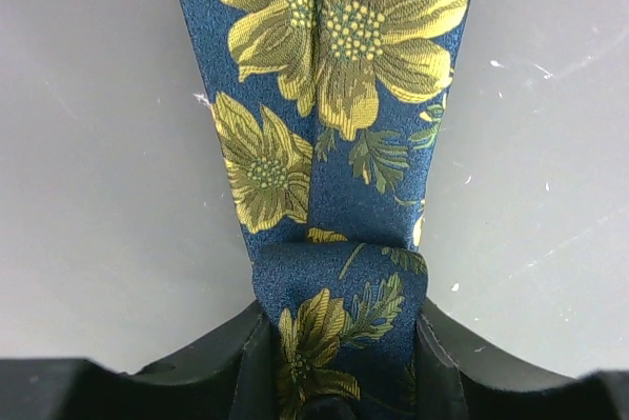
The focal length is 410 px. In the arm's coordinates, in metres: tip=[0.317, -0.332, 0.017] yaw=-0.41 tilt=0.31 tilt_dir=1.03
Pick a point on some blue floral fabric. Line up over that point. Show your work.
Blue floral fabric: pixel (327, 77)
Going straight down, the gripper lands at: (343, 289)
Gap right in the picture ≈ -0.004 m
Gap up in the picture ≈ 0.076 m
Picture right, in the arm's axes = (cos(yaw), sin(yaw)) = (cos(-0.41), sin(-0.41)) = (0.917, -0.399)
Picture up, in the arm's axes = (-sin(yaw), cos(yaw)) = (0.399, 0.917)
Move = gap right × picture right + gap up × picture up = -0.004 × (0.917, -0.399) + 0.076 × (0.399, 0.917) = (0.027, 0.071) m
Goal = tip + move = (0.317, -0.332) + (0.027, 0.071) = (0.344, -0.261) m
Length of the move = √(0.027² + 0.071²) = 0.076 m
Already lined up (within 0.02 m)? 0.076 ≥ 0.02, so no
